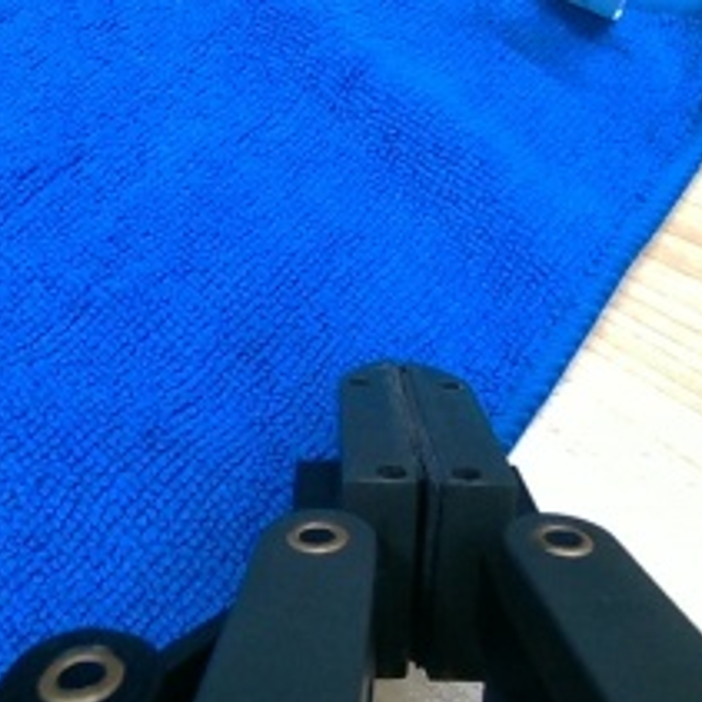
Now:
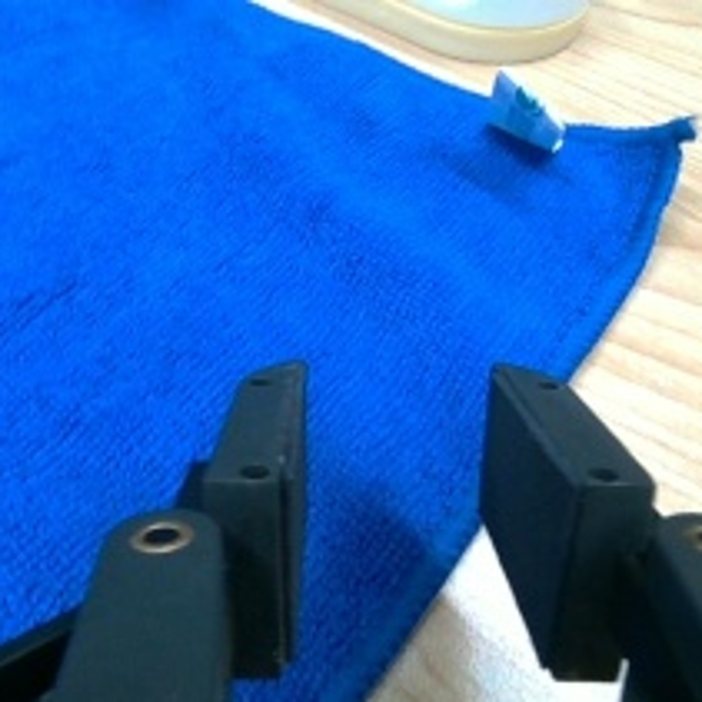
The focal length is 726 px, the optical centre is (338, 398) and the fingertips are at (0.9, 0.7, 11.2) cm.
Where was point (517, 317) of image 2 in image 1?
[571, 201]
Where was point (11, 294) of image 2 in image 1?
[12, 164]
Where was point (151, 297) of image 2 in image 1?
[166, 171]
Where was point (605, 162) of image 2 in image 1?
[669, 34]
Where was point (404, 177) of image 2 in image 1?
[445, 46]
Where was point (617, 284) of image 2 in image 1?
[679, 170]
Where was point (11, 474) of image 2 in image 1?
[16, 357]
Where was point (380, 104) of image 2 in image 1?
out of view
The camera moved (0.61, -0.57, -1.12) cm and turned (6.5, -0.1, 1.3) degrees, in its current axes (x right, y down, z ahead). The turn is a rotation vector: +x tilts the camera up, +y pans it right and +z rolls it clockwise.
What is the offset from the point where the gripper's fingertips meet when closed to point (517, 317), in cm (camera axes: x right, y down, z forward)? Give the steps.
In image 1: (571, 201)
Lens distortion: small
Corrected for the turn = (571, 201) rotated by (-6.5, 0.1, -1.3) degrees = (563, 282)
Disparity in x = 563 - 517 = 46 px
Pixels from centre = 563 - 338 = 225 px
Depth = (focal length * move right - pixels from centre * move ahead) / disparity = (726 * 0.61 - 225 * (-1.12)) / 46 = (442.86 - (-252)) / 46 = 694.86 / 46 = 15.1 cm
Right of the camera = (x - centre x) * depth / focal length = (517 - 338) * 15.1 / 726 = 3.7 cm
Down from the camera = (y - centre y) * depth / focal length = (317 - 398) * 15.1 / 726 = -1.7 cm
Offset = (right, down, depth) - fingertips = (3.7, -1.7, 15.1) - (0.9, 0.7, 11.2) = (2.8, -2.4, 3.9) cm
Would closing now pinch that exact spot? no
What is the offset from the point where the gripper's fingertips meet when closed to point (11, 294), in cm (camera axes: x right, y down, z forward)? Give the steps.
In image 1: (12, 164)
Lens distortion: small
Corrected for the turn = (12, 164) rotated by (-6.5, 0.1, -1.3) degrees = (19, 259)
Disparity in y = 259 - 294 = -35 px
Pixels from centre = 259 - 398 = -139 px
Depth = (focal length * move down - pixels from centre * move ahead) / disparity = (726 * (-0.57) - (-139) * (-1.12)) / (-35) = (-413.82 - 155.68) / (-35) = -569.5 / (-35) = 16.3 cm
Right of the camera = (x - centre x) * depth / focal length = (11 - 338) * 16.3 / 726 = -7.3 cm
Down from the camera = (y - centre y) * depth / focal length = (294 - 398) * 16.3 / 726 = -2.3 cm
Offset = (right, down, depth) - fingertips = (-7.3, -2.3, 16.3) - (0.9, 0.7, 11.2) = (-8.2, -3.0, 5.1) cm
Would closing now pinch that exact spot? no
